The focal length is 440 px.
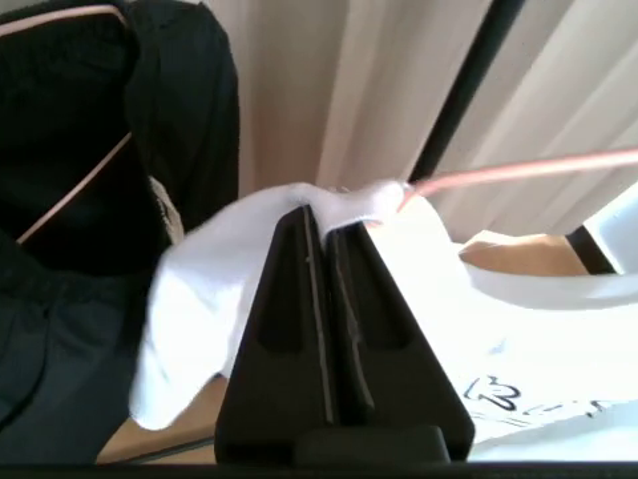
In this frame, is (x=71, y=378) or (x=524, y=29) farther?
(x=524, y=29)

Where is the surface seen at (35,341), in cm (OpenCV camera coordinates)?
(-20.0, 7.2, 28.3)

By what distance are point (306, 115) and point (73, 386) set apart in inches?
20.39

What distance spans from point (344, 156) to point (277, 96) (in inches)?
7.84

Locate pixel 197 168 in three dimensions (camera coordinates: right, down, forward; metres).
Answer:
(-0.128, -0.075, 0.439)

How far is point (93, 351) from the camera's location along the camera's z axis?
0.338 m

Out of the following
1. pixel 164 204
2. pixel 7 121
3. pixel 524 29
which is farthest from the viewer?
pixel 524 29

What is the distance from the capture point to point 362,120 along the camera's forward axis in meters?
0.724

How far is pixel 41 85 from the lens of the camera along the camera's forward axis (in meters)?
0.282

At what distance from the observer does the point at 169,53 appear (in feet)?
1.113

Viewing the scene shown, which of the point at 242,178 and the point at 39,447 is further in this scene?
the point at 242,178

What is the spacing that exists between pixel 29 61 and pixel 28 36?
21 millimetres

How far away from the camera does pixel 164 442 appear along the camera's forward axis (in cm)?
107.4

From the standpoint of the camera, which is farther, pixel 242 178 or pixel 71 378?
pixel 242 178

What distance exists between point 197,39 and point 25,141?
166 mm

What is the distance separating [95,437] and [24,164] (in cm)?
33.2

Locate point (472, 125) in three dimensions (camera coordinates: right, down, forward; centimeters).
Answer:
(26.8, -20.0, 77.0)

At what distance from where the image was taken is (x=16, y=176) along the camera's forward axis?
0.941 ft

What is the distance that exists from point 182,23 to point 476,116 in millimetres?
558

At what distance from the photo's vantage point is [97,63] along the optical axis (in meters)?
0.310

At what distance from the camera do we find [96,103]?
1.060 ft

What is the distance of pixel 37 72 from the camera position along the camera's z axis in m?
0.273

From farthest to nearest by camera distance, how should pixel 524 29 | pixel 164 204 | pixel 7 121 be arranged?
pixel 524 29, pixel 164 204, pixel 7 121
